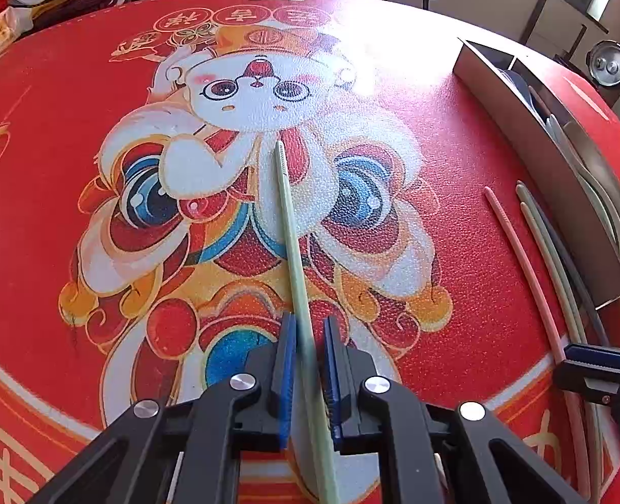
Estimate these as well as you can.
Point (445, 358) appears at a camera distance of 5.2 inches.
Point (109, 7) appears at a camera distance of 12.6 inches.
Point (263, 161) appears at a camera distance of 6.9 inches.
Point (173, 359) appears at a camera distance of 4.7 inches.
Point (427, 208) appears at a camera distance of 6.7 inches.
